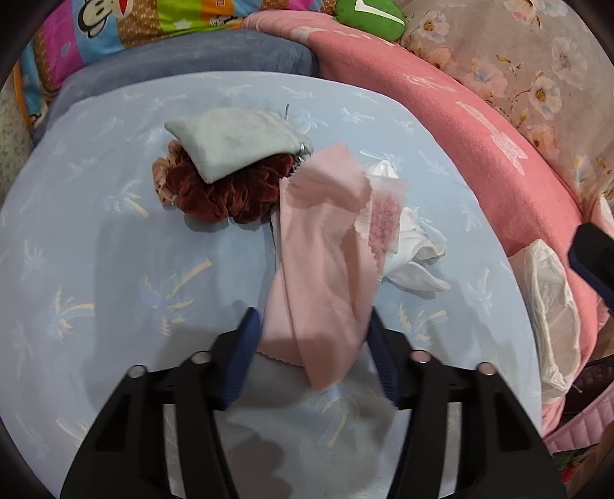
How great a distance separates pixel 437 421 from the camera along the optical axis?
45 mm

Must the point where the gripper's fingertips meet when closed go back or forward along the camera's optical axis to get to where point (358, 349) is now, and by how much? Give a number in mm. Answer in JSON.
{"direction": "back", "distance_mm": 21}

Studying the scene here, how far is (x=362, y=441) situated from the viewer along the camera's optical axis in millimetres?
102

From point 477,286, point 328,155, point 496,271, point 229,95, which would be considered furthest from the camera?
point 229,95

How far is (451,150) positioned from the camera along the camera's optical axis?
14.57 inches

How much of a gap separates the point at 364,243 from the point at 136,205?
163mm

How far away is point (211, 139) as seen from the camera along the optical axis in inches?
4.91

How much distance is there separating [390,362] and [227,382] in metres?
0.058

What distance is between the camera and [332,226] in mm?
121

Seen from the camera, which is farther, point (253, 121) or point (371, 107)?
point (371, 107)

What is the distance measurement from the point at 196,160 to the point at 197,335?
100 mm

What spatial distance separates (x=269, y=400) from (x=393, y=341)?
2.85 inches

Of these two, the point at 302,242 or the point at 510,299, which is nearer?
the point at 302,242

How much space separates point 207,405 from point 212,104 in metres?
0.286

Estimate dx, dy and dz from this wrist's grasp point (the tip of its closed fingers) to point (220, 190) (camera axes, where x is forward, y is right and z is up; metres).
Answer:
(0.002, -0.056, 0.072)

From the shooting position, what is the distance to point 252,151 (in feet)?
0.433

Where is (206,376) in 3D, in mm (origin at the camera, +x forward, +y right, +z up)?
(67, -36, -43)

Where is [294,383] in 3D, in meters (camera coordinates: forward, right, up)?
(0.113, -0.010, -0.072)

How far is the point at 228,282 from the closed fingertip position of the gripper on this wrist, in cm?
5.2

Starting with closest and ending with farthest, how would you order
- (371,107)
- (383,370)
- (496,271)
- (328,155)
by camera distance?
(383,370) → (328,155) → (496,271) → (371,107)

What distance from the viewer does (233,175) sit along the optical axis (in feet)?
0.441

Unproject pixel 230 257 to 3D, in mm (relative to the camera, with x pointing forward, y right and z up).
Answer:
(141, -51, -4)

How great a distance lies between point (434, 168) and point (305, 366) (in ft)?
0.909

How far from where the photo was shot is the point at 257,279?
0.457ft

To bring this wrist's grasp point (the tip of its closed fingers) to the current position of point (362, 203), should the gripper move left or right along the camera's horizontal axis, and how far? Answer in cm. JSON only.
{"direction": "right", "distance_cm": 2.5}

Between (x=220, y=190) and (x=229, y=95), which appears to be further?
(x=229, y=95)

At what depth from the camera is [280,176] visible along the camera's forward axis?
0.148m
